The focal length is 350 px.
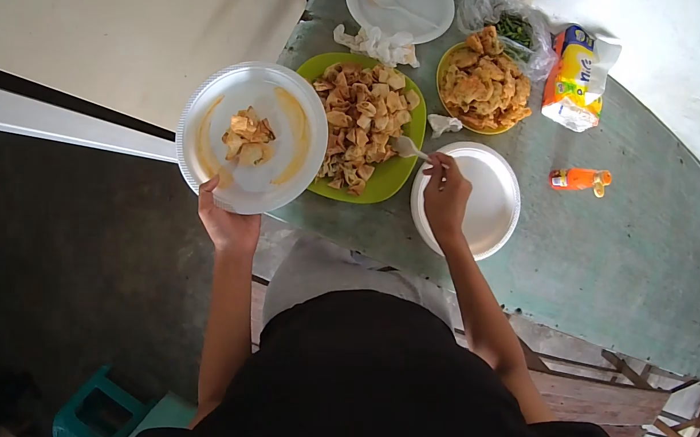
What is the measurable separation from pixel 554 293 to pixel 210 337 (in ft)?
2.139

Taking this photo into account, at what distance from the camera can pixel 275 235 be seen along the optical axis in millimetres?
1335

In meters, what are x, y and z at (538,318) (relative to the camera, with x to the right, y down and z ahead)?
(0.397, 0.212, 0.646)

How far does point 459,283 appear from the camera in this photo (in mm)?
450

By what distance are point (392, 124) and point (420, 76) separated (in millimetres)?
140

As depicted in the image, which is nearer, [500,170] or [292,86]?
[292,86]

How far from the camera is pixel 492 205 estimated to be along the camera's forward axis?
0.632 m

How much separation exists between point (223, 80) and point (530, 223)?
0.596 meters

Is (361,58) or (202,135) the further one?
(361,58)

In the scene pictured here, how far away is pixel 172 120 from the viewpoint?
44.6 centimetres

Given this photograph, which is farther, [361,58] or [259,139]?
[361,58]

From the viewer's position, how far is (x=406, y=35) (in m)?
0.542

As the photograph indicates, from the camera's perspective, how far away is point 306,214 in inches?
24.15

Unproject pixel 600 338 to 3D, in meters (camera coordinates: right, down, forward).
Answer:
(0.602, 0.293, 0.654)

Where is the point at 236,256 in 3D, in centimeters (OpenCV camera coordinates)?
(-14.5, 4.9, 43.3)

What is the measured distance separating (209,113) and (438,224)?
13.97 inches

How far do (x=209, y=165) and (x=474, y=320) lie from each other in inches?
16.05

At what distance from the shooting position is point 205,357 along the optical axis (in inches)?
15.76

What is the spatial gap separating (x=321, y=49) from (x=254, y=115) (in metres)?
0.241

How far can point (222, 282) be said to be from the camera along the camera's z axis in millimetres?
422

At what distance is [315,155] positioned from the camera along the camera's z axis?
0.456 metres
